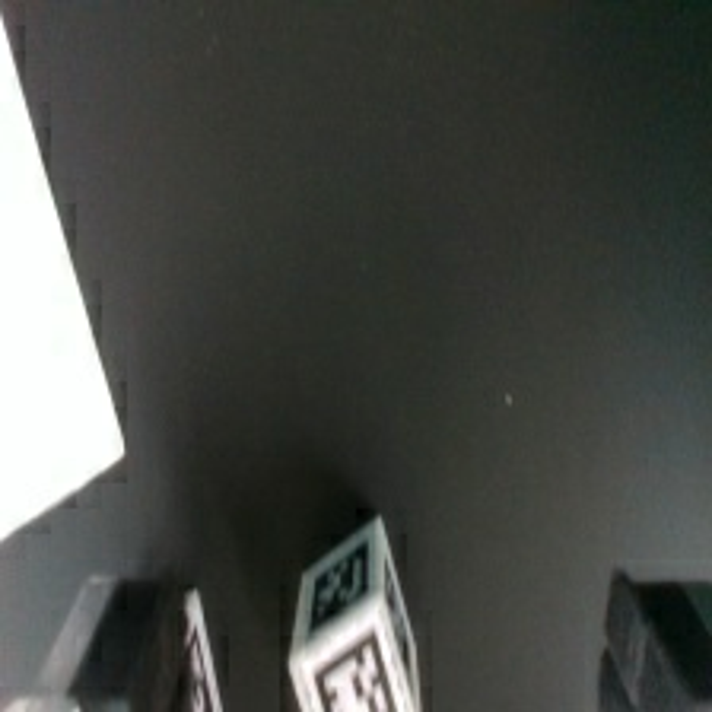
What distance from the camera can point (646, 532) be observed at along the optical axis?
174 millimetres

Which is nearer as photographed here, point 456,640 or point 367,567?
point 367,567

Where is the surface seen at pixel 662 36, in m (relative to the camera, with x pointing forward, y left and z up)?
(0.153, -0.092, 0.054)

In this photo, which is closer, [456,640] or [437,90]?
[437,90]

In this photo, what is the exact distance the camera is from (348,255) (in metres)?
0.163

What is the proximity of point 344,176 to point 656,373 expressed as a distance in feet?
0.358

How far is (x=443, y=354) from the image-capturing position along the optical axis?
0.167 meters

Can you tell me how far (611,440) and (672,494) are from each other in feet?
0.080

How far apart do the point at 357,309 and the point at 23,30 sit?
0.114 metres

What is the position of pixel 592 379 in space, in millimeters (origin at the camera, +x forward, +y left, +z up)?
(168, -77, -6)

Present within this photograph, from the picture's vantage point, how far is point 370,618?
0.146 meters

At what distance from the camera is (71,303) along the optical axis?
165mm

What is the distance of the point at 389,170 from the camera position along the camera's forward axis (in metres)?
0.160

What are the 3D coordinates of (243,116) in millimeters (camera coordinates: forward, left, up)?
(158, 37, 41)

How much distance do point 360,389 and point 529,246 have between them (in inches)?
2.39

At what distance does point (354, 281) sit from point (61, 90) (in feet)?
0.319

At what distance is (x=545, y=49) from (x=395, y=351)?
2.75 inches

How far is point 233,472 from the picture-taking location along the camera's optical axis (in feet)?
0.568

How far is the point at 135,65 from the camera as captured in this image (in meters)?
0.156

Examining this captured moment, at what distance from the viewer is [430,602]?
7.03 inches
